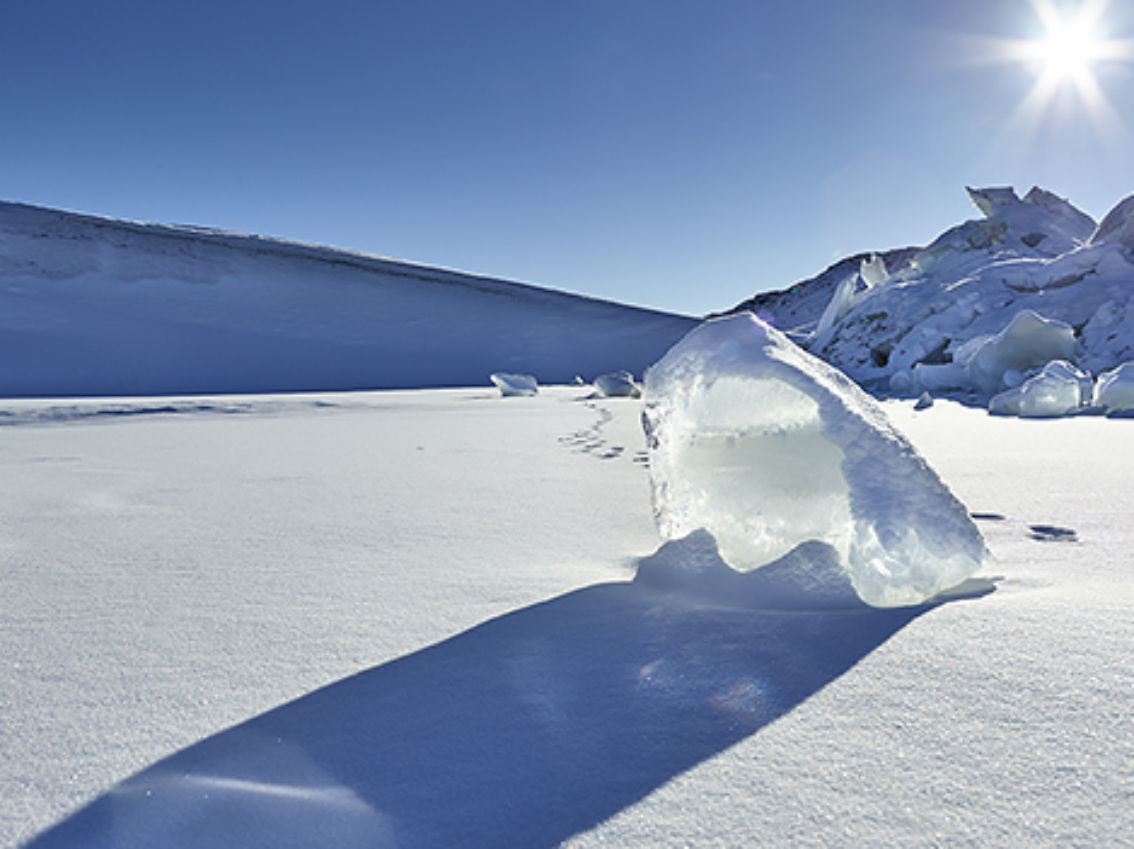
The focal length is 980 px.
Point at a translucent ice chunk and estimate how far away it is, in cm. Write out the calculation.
Pixel: (796, 465)
Endpoints: (649, 371), (970, 576)
Apparent size = √((970 − 649)² + (576 − 371)²) = 381 px
Physical size ≈ 100.0 cm
Depth = focal length × physical size / apparent size = 980 × 100.0 / 381 = 257.2 cm
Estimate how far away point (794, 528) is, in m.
2.509
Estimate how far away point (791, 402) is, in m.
2.607
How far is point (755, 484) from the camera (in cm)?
257.9
